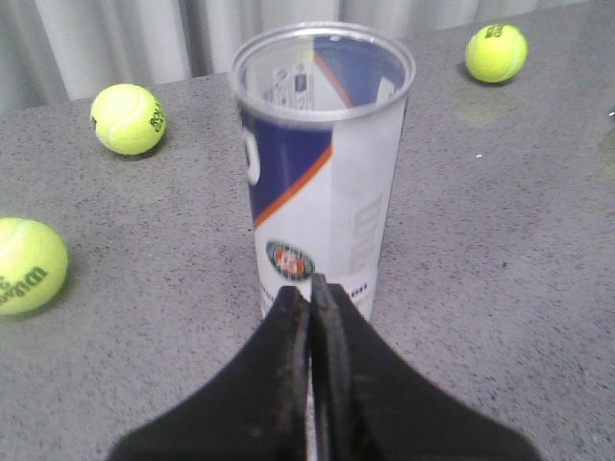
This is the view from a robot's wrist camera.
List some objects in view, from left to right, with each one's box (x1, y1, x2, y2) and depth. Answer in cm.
1. yellow tennis ball: [0, 218, 68, 315], 32.2 cm
2. yellow tennis ball: [90, 84, 165, 155], 44.1 cm
3. white and blue cup: [230, 22, 415, 319], 24.7 cm
4. yellow tennis ball: [466, 24, 528, 83], 54.9 cm

